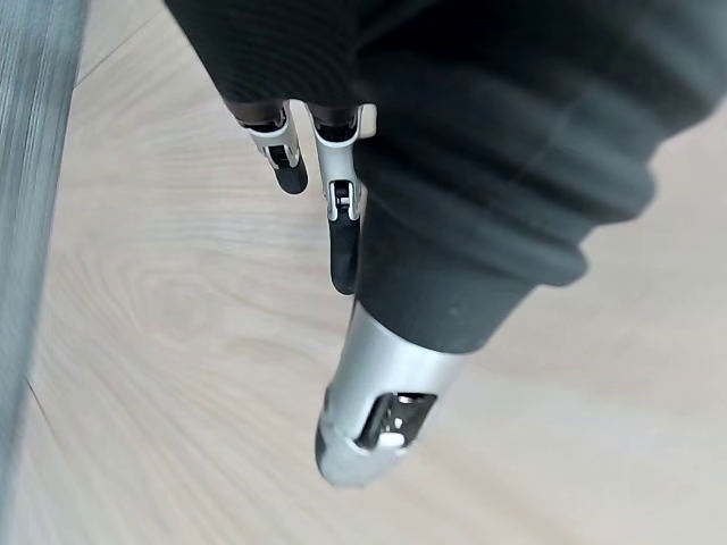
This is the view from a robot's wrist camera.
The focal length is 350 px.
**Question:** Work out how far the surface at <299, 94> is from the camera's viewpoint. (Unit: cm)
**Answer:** 8.3 cm

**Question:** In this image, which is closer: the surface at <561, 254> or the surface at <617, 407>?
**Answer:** the surface at <561, 254>

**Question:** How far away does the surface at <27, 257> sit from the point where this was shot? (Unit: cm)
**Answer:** 50.1 cm

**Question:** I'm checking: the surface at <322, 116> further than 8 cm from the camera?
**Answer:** yes

